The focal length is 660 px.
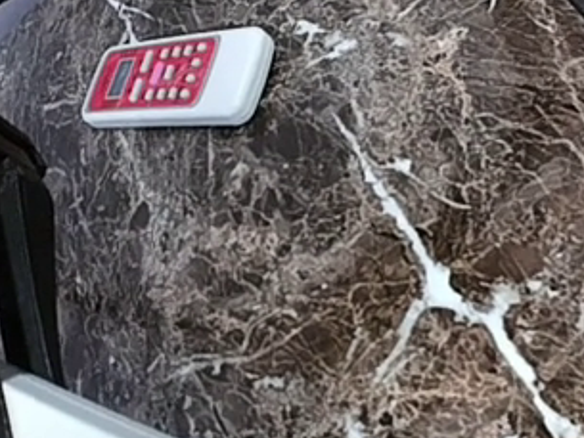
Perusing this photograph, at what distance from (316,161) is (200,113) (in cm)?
7.3

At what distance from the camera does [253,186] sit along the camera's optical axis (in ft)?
1.044

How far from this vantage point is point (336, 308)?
271 mm

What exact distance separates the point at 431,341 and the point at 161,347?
0.460ft

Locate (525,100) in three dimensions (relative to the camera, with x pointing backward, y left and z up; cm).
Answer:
(-25.6, -9.5, 5.0)

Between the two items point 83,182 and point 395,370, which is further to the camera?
point 83,182

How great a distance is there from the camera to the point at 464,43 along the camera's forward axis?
0.922ft

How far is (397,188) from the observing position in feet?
0.902

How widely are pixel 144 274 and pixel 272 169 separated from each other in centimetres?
9.0

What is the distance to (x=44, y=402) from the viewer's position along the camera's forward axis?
0.104 metres

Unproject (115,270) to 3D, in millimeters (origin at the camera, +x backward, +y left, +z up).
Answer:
(-355, 98, -28)

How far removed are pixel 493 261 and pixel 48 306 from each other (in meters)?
0.167

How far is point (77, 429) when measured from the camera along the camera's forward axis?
0.331ft

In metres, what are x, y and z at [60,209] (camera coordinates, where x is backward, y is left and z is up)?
(-0.403, 0.148, 0.008)

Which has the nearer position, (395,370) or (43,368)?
(43,368)

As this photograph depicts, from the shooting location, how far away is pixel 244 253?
0.308 m

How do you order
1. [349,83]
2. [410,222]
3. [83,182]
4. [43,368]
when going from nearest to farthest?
[43,368] < [410,222] < [349,83] < [83,182]

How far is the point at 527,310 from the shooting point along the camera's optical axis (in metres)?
0.228

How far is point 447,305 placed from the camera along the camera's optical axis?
246 mm

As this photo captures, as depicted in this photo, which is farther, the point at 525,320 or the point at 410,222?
the point at 410,222

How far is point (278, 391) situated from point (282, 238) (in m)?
0.069

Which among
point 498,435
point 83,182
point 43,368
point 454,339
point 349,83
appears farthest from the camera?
point 83,182

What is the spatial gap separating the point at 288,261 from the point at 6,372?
0.190 metres
